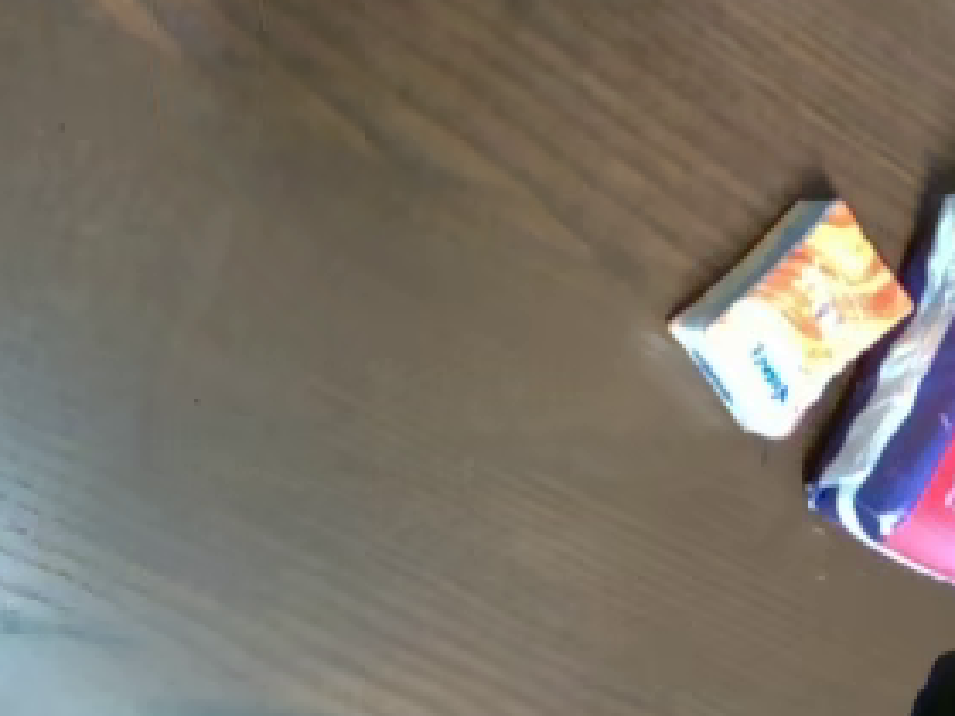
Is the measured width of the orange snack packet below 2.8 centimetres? No.
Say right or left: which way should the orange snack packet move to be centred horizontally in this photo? left
